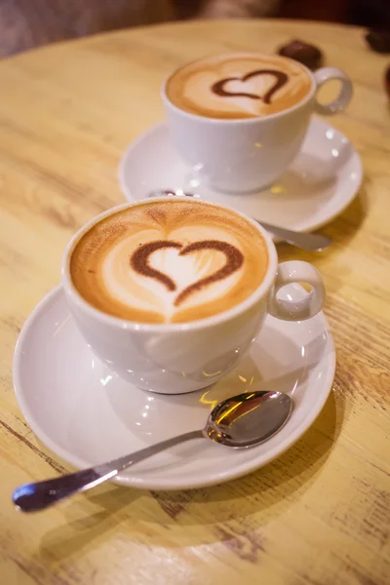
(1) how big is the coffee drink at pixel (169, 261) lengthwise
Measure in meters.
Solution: 0.09 m, roughly.
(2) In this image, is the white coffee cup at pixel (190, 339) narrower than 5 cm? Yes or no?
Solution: No.
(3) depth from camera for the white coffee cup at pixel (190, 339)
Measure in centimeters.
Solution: The camera is 37 cm from the white coffee cup at pixel (190, 339).
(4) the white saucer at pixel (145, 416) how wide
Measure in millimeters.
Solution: I'd say 147 mm.
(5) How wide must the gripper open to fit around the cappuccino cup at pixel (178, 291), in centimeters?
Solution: It measures about 9 cm.
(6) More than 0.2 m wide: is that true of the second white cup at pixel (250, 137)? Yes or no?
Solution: No.
